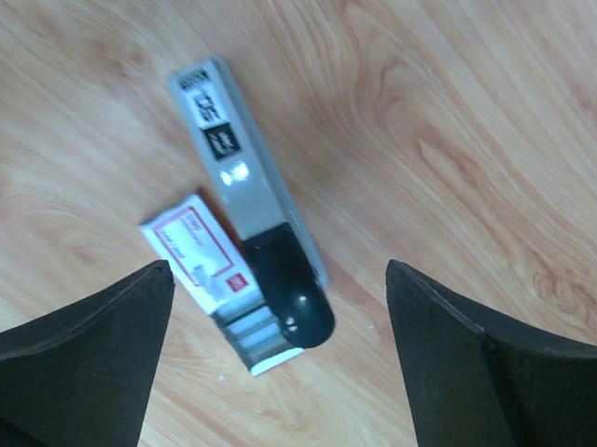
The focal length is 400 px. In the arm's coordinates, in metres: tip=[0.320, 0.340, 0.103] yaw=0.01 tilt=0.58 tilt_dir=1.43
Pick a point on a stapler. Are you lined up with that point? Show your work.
Stapler: pixel (275, 242)
Where the gripper would land: (259, 236)
Error right in the picture ≈ 0.008 m
Error up in the picture ≈ -0.002 m
Picture right, in the arm's axes = (cos(yaw), sin(yaw)) = (cos(0.01), sin(0.01)) = (1.000, 0.010)
Picture up, in the arm's axes = (-sin(yaw), cos(yaw)) = (-0.010, 1.000)
Move = error right × picture right + error up × picture up = 0.008 × (1.000, 0.010) + (-0.002) × (-0.010, 1.000) = (0.008, -0.002) m
Goal = tip + move = (0.320, 0.340) + (0.008, -0.002) = (0.328, 0.338) m
Distance to move = √(0.008² + (-0.002)²) = 0.008 m
Lined up (within 0.02 m)? 0.008 < 0.02, so yes
